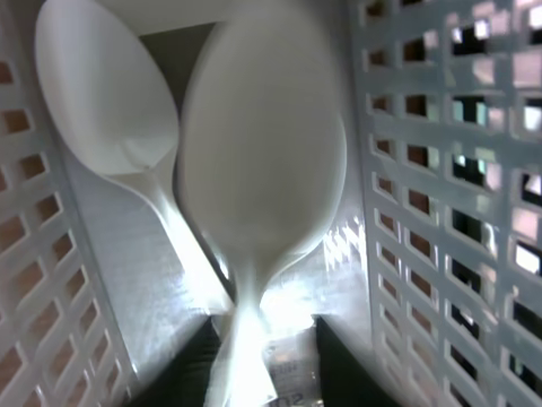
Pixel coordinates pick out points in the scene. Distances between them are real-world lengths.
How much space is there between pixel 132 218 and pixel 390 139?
0.09 meters

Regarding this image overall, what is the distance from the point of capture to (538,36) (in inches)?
2.50

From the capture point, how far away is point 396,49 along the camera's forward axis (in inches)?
4.04

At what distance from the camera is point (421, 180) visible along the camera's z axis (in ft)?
0.34

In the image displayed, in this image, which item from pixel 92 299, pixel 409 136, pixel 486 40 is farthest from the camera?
pixel 92 299

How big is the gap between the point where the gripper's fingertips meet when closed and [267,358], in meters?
0.07

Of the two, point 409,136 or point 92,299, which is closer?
point 409,136

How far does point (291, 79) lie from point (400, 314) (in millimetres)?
91

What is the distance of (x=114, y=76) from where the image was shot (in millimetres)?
117

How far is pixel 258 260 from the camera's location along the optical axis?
0.14 m

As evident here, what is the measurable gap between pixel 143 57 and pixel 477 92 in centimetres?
9.6

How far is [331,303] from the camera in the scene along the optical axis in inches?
6.01

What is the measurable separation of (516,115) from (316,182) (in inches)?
2.78

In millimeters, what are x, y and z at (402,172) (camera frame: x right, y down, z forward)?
(40, -9, 113)

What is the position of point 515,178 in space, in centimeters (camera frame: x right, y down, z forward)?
(4.7, -0.5, 7.2)

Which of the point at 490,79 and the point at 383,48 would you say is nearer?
the point at 490,79

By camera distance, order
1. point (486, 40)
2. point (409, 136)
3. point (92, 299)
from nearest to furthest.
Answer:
point (486, 40), point (409, 136), point (92, 299)

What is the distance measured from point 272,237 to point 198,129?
0.05 meters

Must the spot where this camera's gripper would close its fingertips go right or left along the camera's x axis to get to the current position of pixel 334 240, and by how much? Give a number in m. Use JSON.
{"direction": "right", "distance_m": 0.029}

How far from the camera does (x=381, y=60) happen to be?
0.367ft

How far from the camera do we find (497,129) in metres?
0.07

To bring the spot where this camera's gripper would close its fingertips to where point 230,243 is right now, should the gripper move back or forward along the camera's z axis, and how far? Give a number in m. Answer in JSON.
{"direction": "forward", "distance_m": 0.038}

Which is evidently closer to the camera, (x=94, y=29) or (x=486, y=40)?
(x=486, y=40)

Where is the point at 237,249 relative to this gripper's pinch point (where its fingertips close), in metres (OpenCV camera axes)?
(-0.008, -0.017, 0.040)

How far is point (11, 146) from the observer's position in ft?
0.32

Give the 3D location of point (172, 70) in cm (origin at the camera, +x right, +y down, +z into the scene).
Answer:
(-3.2, -4.3, 11.8)
